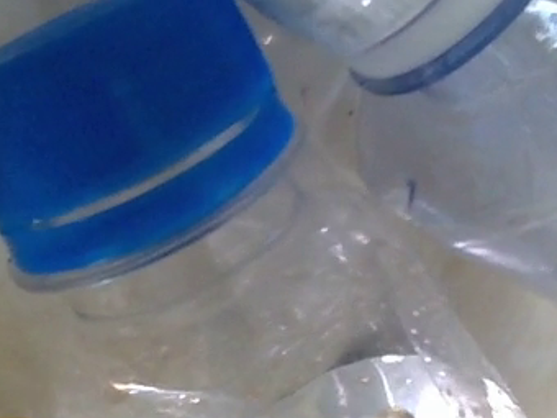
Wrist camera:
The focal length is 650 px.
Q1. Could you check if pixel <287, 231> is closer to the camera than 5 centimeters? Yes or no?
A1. no

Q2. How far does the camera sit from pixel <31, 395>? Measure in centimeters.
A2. 9.8

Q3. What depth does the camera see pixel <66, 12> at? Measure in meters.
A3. 0.079

